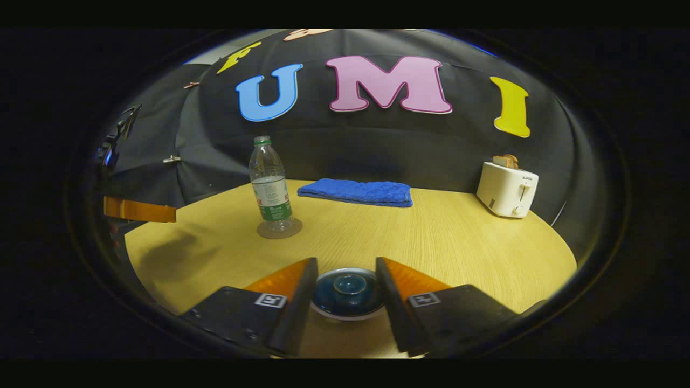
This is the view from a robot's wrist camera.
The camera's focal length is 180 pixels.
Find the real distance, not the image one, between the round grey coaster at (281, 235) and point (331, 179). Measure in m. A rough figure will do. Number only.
0.41
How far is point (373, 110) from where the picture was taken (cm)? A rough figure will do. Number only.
50
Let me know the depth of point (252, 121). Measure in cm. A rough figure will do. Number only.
63
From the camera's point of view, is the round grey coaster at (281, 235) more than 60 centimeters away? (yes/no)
No
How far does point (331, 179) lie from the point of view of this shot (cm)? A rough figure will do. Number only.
70
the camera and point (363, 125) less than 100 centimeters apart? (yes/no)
Yes
